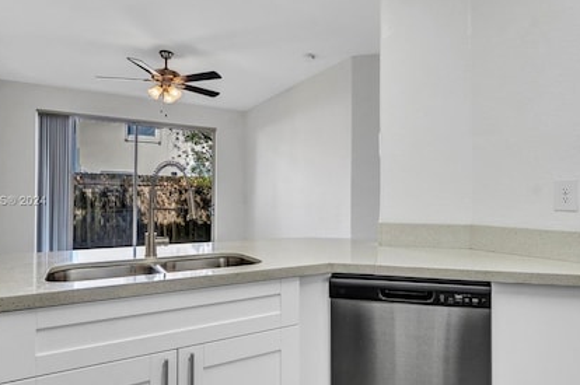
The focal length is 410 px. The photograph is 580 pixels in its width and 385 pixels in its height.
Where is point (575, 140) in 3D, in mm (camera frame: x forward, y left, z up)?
(1552, -1112, 201)

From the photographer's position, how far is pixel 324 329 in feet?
5.16

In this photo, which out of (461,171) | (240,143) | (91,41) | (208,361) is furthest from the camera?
(240,143)

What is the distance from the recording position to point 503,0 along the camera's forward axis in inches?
74.1

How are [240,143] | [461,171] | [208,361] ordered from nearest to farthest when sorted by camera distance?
[208,361] → [461,171] → [240,143]

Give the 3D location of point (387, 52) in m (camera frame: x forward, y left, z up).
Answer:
(2.23, -0.53, 0.75)

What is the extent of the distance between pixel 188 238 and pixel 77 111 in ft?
7.66

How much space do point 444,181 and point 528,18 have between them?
2.65 ft

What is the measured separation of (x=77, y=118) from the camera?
19.0 ft

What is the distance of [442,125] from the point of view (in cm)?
209

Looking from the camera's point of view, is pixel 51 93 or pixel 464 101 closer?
pixel 464 101

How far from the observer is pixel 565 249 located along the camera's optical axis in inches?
60.2

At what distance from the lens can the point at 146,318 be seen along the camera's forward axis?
48.5 inches

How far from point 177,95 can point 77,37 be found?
3.15 feet

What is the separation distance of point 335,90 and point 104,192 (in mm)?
3639

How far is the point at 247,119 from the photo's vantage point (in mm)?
6563

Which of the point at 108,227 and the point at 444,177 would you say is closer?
the point at 444,177

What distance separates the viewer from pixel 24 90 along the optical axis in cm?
534

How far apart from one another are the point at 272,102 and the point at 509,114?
13.8 feet

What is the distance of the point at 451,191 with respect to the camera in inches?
81.1

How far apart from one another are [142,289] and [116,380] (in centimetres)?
26

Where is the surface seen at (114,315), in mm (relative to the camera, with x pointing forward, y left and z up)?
(1182, 486, -345)

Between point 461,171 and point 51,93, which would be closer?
point 461,171
